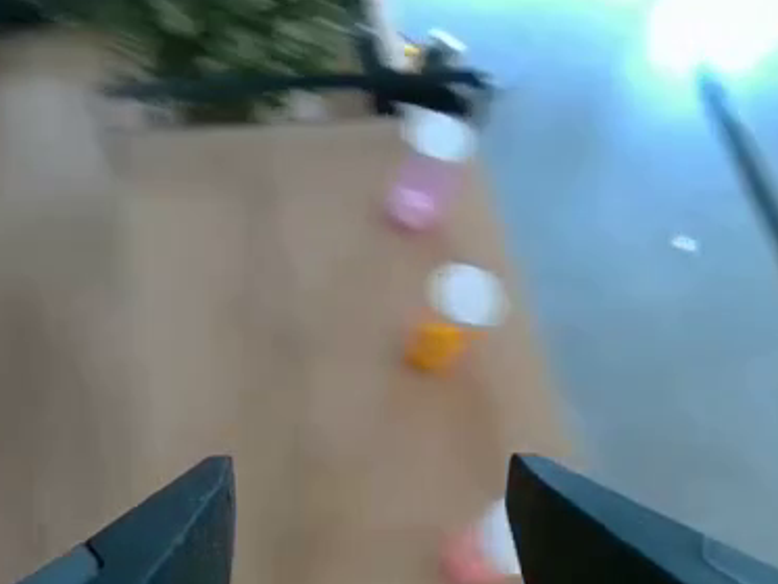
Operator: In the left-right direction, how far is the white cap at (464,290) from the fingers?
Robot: 1.9 inches to the right
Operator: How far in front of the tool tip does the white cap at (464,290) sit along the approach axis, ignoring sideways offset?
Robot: 6.5 inches
